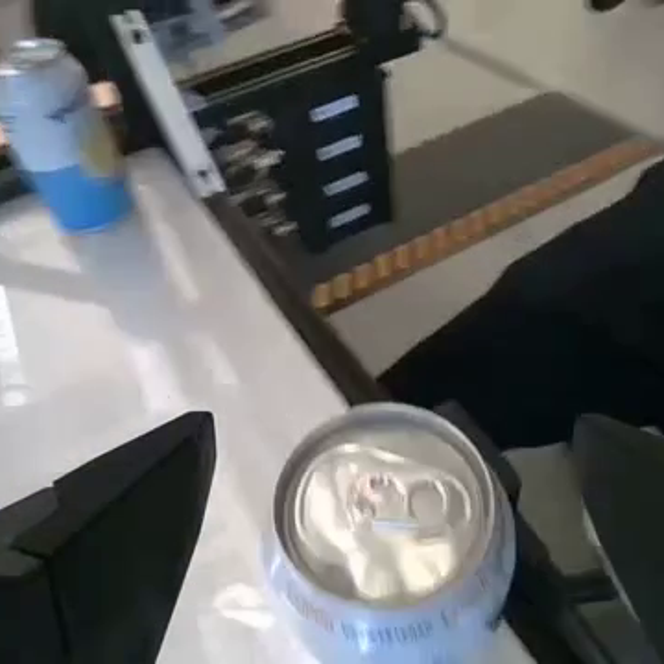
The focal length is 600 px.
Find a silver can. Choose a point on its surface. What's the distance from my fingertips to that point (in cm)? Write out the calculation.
Where the fingertips would meet: pixel (404, 442), depth ≈ 11.0 cm
Silver can: pixel (390, 532), depth ≈ 13.8 cm
Forward = object depth - fingertip depth = 13.8 - 11.0 = 2.8 cm
Right of the fingertips ≈ -0.1 cm
Down from the fingertips ≈ 2.6 cm
Total distance = sqrt(forward^2 + right^2 + down^2) = sqrt(2.8^2 + (-0.1)^2 + 2.6^2) = 3.8 cm
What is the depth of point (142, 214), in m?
0.463
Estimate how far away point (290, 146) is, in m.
0.593
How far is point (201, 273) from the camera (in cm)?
40.5
